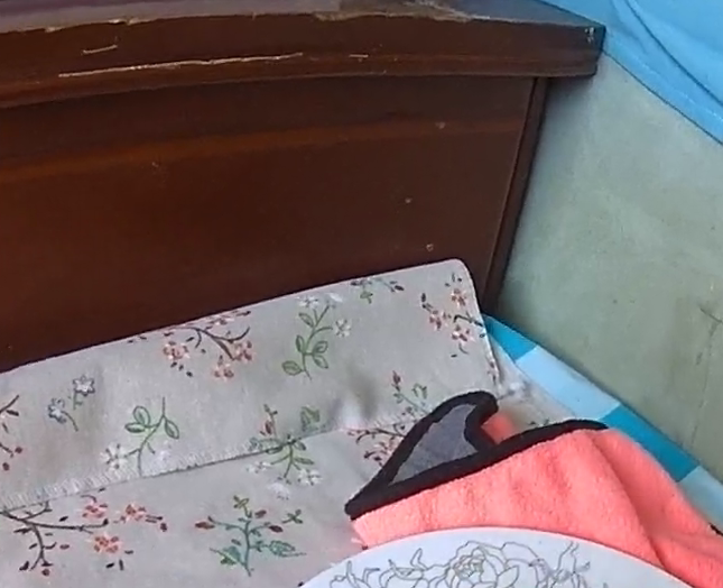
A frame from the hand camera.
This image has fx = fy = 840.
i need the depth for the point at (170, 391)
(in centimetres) 34.1 cm
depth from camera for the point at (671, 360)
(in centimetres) 41.8 cm
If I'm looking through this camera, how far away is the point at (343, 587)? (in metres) 0.265 m
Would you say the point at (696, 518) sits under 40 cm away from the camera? Yes
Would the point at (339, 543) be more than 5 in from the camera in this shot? Yes
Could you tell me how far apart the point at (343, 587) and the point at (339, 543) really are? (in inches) 1.9 in
